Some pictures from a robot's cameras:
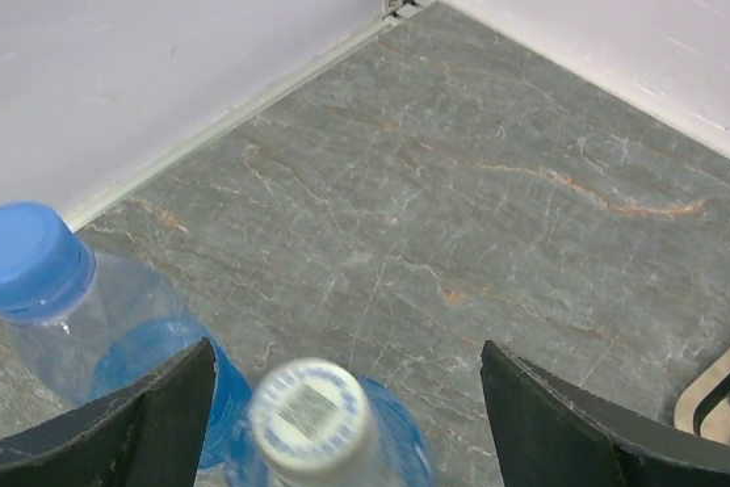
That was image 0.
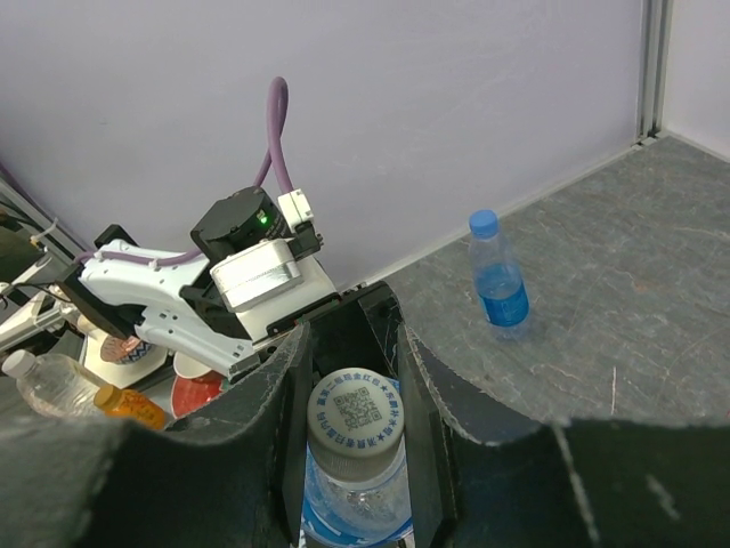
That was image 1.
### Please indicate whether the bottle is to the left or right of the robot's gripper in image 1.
right

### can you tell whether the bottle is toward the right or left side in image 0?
left

